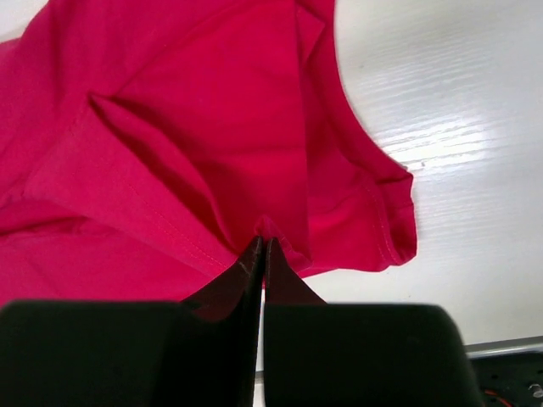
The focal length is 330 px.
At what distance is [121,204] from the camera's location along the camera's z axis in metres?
0.23

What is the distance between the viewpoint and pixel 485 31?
186 mm

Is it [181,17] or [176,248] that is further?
[176,248]

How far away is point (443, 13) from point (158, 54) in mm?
164

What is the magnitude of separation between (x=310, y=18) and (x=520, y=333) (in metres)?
0.33

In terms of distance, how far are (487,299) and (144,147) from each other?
0.30 metres

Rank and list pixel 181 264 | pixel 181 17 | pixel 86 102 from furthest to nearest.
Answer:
pixel 181 264
pixel 86 102
pixel 181 17

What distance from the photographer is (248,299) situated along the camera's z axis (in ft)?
0.27

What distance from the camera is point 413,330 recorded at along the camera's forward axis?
32 mm

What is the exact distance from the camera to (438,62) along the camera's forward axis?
0.20m

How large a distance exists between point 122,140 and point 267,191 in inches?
4.03

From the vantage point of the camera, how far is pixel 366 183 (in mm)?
228

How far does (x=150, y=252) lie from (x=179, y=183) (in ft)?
0.25

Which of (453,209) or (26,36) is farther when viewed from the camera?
(453,209)

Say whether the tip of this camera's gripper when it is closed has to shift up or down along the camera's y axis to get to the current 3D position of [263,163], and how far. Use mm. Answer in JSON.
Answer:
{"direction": "up", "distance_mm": 44}

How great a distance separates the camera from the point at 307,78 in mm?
199

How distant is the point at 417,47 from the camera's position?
191mm

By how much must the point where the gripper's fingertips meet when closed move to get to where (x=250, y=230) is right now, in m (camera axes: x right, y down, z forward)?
(-0.015, 0.002, 0.091)

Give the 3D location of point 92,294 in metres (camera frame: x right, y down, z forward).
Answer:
(-0.169, 0.084, 0.297)

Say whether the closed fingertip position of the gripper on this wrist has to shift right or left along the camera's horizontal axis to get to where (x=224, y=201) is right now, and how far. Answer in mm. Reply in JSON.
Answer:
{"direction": "left", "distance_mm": 32}

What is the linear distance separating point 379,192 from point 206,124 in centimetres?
12.5

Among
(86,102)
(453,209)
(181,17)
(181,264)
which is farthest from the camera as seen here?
(181,264)

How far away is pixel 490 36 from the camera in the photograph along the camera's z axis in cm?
18.7

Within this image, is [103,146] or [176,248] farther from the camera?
[176,248]

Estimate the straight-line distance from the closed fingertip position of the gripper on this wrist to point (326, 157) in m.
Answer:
0.09

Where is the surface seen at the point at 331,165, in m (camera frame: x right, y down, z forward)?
(0.035, -0.023, 0.222)

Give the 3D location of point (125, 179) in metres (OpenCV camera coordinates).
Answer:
(-0.106, -0.015, 0.230)
